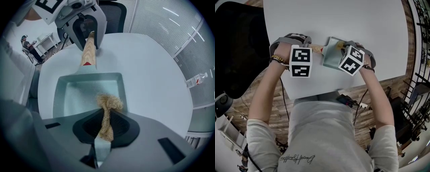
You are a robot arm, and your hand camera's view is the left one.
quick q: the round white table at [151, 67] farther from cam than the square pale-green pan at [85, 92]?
Yes.
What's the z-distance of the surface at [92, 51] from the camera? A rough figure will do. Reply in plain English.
The surface at [92, 51] is at a depth of 11 cm.
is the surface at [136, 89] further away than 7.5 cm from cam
Yes.
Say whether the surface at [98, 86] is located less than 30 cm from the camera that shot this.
Yes.
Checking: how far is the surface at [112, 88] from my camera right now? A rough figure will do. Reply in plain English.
By my estimate, the surface at [112, 88] is 13 cm from the camera.
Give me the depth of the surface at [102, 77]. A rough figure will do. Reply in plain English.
The surface at [102, 77] is at a depth of 12 cm.
